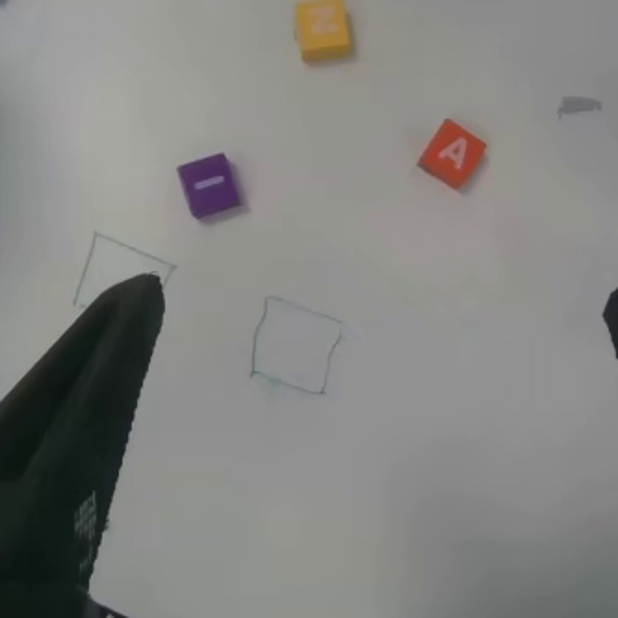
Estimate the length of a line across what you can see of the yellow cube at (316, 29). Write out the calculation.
Physical size ≈ 3.0 cm
Edge pixels: (298, 32), (348, 25)
Apparent size = √((348 − 298)² + (32 − 25)²) = 50 px
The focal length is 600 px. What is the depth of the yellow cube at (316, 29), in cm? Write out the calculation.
Distance from the camera = focal length × physical size ÷ apparent size = 600 × 3.0 ÷ 50 = 36.0 cm
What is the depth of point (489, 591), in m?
0.373
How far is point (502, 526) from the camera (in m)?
0.374
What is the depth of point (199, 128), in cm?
36.9
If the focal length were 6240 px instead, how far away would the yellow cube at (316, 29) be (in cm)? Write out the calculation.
Distance from the camera = focal length × physical size ÷ apparent size = 6240 × 3.0 ÷ 50 = 374.4 cm
